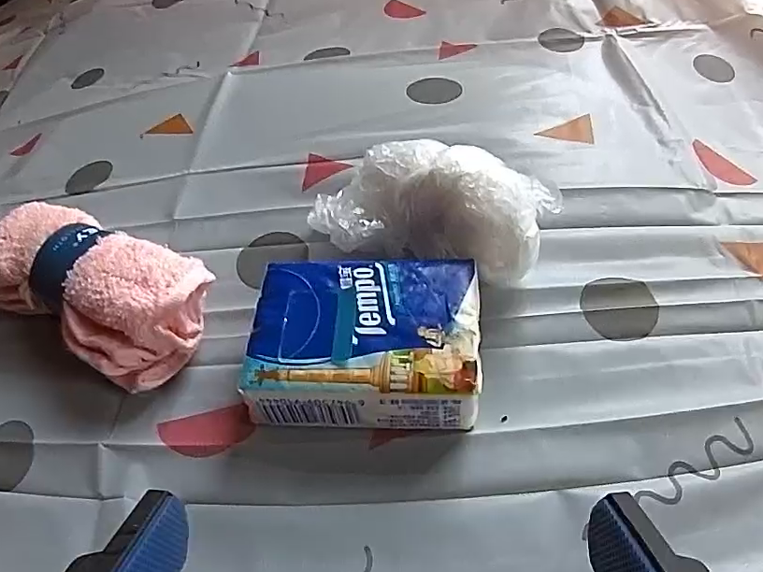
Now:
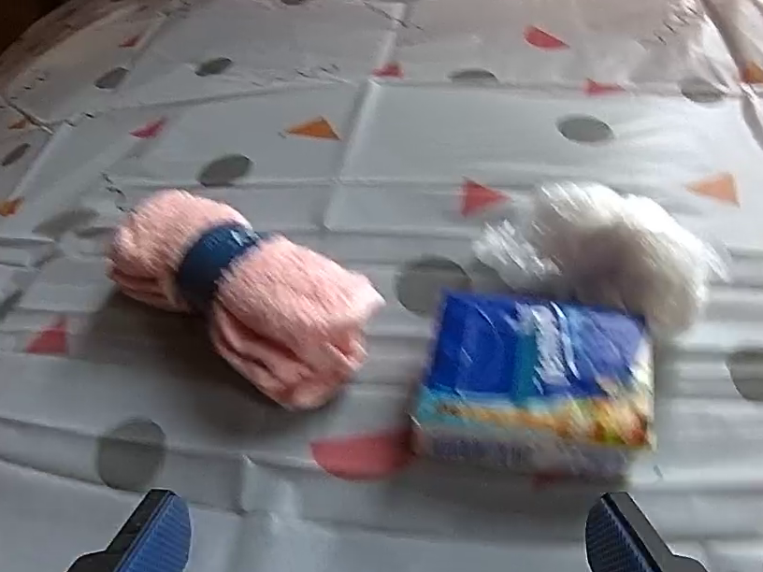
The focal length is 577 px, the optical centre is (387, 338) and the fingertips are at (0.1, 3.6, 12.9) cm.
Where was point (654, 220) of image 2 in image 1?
[477, 164]
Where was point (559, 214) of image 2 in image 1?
[382, 171]
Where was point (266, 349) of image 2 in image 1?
[106, 338]
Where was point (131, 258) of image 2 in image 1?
out of view
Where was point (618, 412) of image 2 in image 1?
[440, 360]
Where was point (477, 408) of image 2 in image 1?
[296, 371]
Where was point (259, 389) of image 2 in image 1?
[108, 378]
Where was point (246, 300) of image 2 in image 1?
[85, 295]
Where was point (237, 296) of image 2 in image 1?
[78, 292]
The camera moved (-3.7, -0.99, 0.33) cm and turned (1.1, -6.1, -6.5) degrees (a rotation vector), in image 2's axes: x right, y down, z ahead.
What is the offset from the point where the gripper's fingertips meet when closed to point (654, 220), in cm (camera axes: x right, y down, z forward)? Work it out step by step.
Same point in image 1: (477, 164)
Lens distortion: too large to triangulate
Depth: about 18.7 cm
Right of the camera: about 9.5 cm
Down from the camera: about -4.2 cm
Offset = (right, down, depth) - fingertips = (9.5, -4.2, 18.7) - (0.1, 3.6, 12.9) = (9.4, -7.8, 5.8) cm
Is that point where the fingertips would close? no
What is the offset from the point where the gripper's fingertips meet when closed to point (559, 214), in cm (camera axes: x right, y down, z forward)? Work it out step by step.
Same point in image 1: (382, 171)
Lens distortion: too large to triangulate
Depth: about 20.7 cm
Right of the camera: about 6.5 cm
Down from the camera: about -4.7 cm
Offset = (right, down, depth) - fingertips = (6.5, -4.7, 20.7) - (0.1, 3.6, 12.9) = (6.4, -8.3, 7.8) cm
Is that point where the fingertips would close? no
